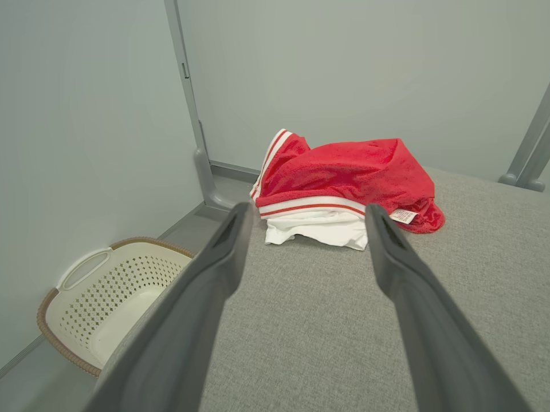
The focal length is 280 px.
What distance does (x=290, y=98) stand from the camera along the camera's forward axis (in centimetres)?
83.4

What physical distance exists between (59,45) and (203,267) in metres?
0.56

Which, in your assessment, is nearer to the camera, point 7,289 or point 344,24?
point 7,289

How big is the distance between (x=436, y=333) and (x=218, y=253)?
58 mm

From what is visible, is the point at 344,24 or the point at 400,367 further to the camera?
the point at 344,24

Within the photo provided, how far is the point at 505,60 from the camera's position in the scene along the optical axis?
551 mm

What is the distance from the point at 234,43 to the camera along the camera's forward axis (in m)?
0.81

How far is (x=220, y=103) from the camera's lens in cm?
95.7

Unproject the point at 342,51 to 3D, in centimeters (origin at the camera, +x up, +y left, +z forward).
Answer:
(40.1, -17.5, 69.5)

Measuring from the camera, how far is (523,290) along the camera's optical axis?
0.836 ft

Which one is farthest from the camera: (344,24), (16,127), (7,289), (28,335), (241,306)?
(344,24)

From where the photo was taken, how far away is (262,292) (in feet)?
0.94

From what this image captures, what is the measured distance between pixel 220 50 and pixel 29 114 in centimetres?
56.0

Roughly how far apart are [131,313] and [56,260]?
7.82 inches

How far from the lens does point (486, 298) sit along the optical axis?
0.830ft

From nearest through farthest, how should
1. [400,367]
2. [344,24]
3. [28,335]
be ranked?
[400,367] → [28,335] → [344,24]

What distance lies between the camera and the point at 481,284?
0.27 m

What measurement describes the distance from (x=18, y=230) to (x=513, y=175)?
1.07 meters

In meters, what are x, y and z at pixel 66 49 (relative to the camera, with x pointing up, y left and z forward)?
(0.254, 0.339, 0.461)

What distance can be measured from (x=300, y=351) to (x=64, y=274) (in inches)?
21.29

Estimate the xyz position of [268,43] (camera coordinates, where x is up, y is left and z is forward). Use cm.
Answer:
(45.4, 1.7, 76.8)

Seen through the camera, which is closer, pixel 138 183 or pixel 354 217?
pixel 354 217

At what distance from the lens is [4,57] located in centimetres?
39.8
